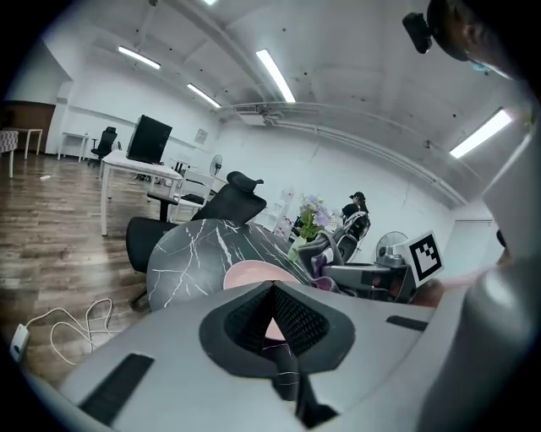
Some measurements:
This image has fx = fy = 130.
Ranking the point at (279,99) and the plate at (251,272) by distance from the camera, which comes out farther? Format: JSON -> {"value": "point at (279,99)"}
What's the distance from my viewpoint to the point at (179,142) (feet)? Format: JSON -> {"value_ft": 12.4}
Say whether the point at (377,155) is located less than 4 ft from the camera that shot this. Format: JSON -> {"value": false}
Quick one: depth of the point at (257,245) (feet)? Format: JSON -> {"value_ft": 2.0}
